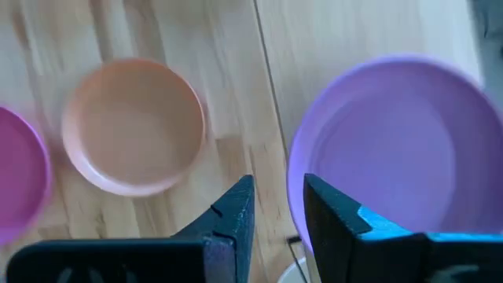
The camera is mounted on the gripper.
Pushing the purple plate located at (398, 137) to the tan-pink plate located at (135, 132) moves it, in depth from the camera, farther
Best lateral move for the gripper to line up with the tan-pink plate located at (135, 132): left.
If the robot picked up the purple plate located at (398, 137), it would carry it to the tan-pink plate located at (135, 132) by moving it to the left in the frame.
